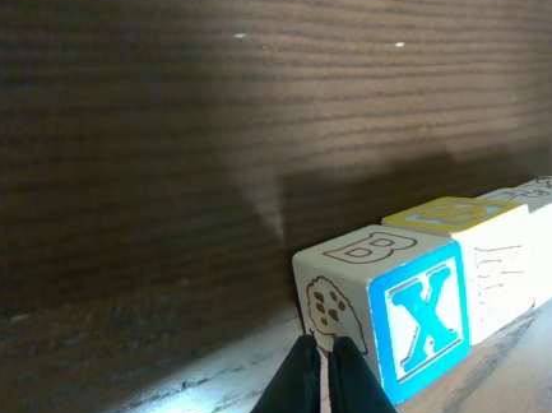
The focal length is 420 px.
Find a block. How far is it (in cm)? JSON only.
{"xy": [379, 278], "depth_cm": 8.5}
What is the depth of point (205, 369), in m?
0.099
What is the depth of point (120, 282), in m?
0.087
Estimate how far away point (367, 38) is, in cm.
11.7
